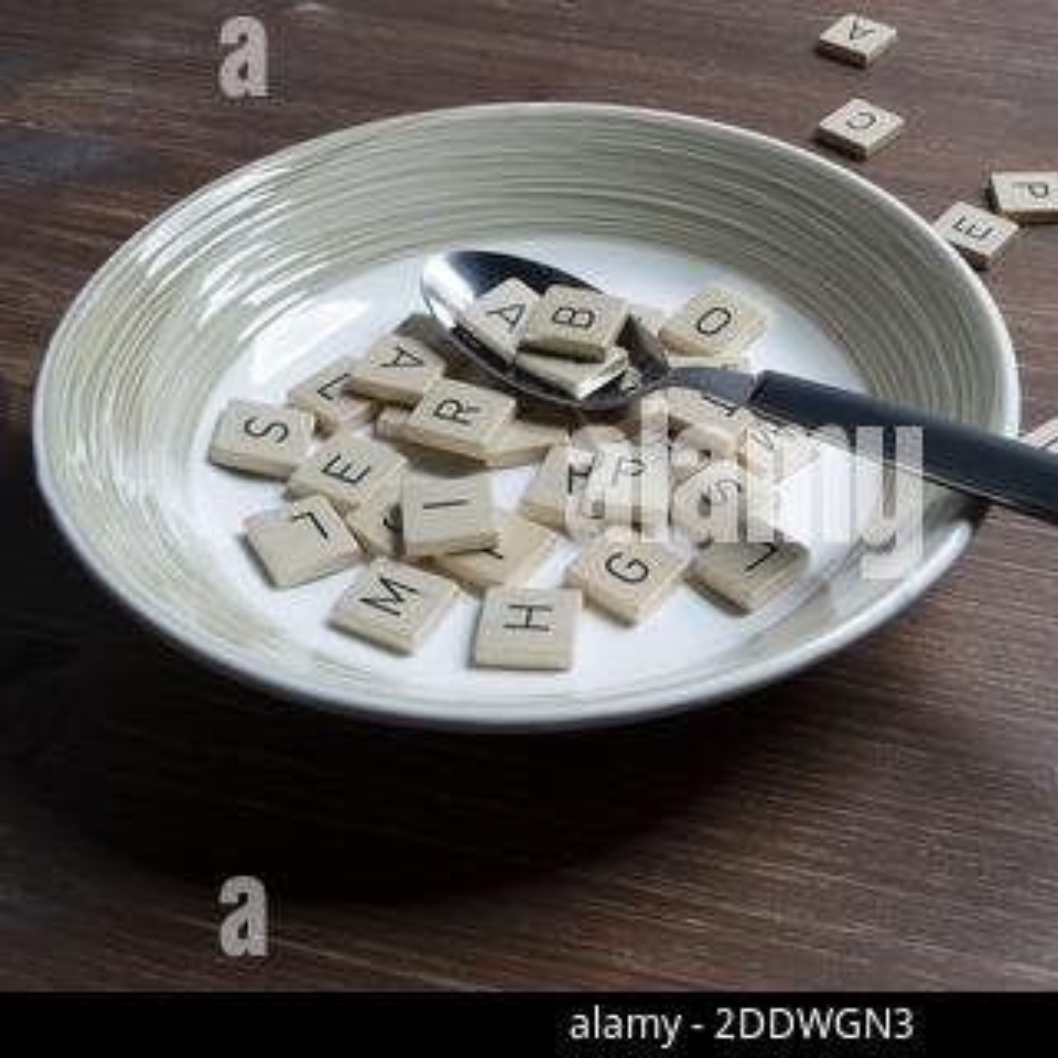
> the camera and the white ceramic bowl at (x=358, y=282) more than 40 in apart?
No
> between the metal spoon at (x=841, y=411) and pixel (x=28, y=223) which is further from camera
pixel (x=28, y=223)
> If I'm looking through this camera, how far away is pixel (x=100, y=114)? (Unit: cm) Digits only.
67.2
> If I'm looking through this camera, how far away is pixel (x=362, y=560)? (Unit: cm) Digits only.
52.1
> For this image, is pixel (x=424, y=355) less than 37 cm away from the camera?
No
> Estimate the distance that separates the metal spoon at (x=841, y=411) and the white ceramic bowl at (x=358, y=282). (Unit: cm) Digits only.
13.8
